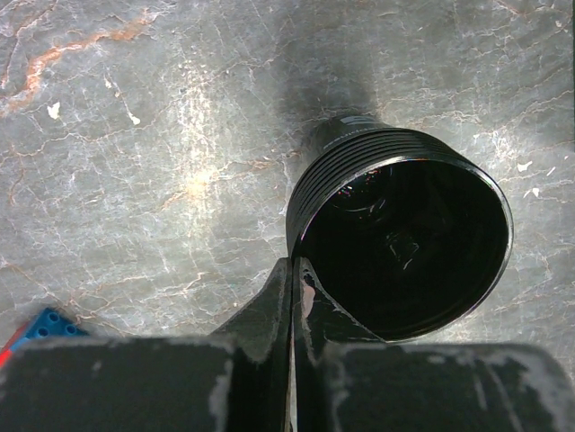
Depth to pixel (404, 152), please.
roughly 135 mm
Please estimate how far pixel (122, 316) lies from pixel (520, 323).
roughly 343 mm
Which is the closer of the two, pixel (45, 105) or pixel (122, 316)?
pixel (45, 105)
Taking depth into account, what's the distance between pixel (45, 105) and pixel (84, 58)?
roughly 39 mm
